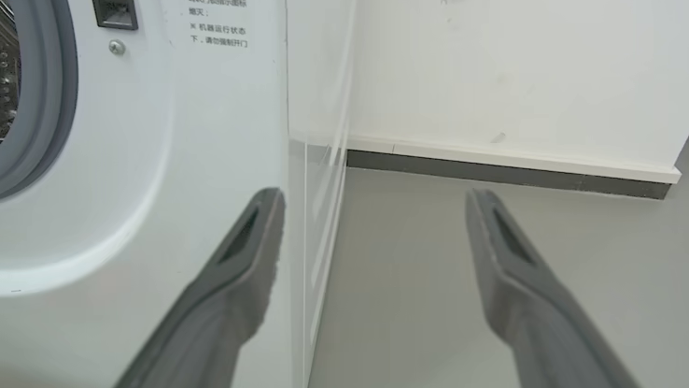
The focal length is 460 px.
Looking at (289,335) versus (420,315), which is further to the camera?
(420,315)

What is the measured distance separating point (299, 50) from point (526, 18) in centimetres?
66.4

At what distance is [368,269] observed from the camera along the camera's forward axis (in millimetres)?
786

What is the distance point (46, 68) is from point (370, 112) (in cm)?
71.9

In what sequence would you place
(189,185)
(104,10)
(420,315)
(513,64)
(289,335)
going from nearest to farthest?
(104,10), (189,185), (289,335), (420,315), (513,64)

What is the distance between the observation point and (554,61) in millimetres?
826

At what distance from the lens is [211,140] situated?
28.0cm

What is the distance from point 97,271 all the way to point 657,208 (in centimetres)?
103.4

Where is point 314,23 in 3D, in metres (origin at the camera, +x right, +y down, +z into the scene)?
(-0.020, -0.117, 0.313)

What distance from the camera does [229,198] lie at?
306 mm

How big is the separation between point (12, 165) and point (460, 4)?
28.22 inches

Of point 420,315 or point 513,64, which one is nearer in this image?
point 420,315

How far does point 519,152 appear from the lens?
948 millimetres

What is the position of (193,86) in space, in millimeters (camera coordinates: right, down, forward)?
(-84, -60, 259)

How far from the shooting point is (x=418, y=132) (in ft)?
3.161

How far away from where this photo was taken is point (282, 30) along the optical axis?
0.236 metres

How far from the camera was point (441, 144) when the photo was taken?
3.183 ft

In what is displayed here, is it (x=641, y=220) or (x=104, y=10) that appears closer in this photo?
(x=104, y=10)

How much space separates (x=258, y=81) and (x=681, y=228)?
38.29 inches

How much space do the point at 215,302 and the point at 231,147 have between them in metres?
0.211

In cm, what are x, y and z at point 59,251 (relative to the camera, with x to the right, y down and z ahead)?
(-23.3, 4.6, 38.9)

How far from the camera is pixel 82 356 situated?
0.446 meters

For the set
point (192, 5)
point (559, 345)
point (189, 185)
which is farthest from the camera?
point (189, 185)
